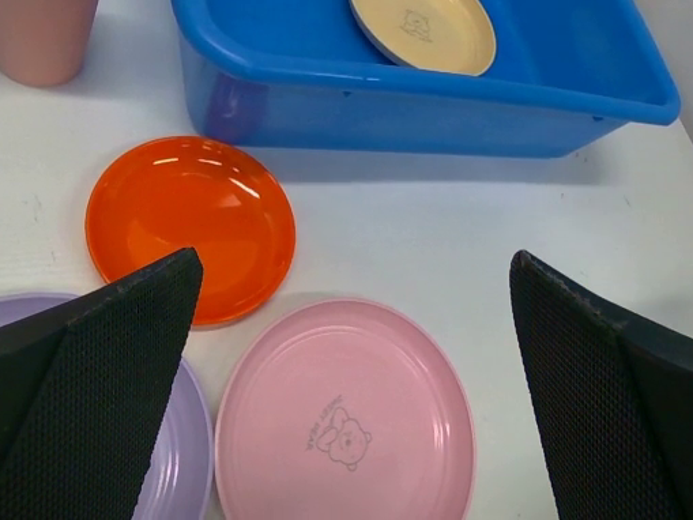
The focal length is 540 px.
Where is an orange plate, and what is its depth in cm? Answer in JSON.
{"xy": [177, 192], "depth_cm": 40.9}
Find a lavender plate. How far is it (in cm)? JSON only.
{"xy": [174, 492], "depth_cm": 32.7}
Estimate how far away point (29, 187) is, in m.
0.367
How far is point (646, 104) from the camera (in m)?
0.527
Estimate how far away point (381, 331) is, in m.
0.443
